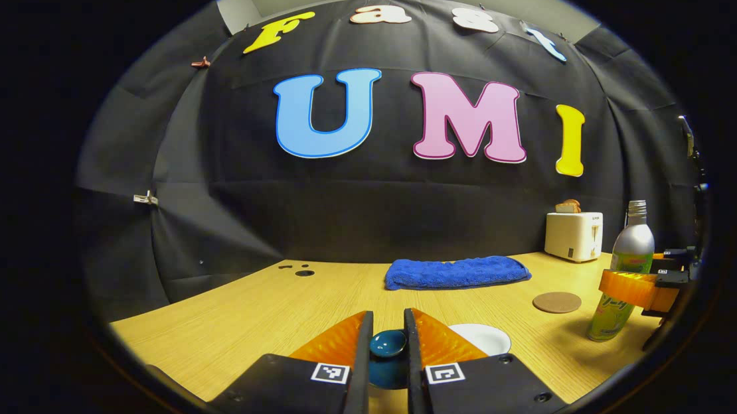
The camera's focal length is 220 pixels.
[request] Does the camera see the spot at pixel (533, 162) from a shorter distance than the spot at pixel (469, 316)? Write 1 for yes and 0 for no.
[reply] 0
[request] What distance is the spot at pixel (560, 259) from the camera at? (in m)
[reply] 0.442 m
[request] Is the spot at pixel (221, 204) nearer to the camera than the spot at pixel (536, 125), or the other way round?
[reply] the spot at pixel (536, 125)
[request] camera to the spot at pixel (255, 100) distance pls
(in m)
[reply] 0.575 m
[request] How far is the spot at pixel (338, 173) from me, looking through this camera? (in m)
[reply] 0.596 m
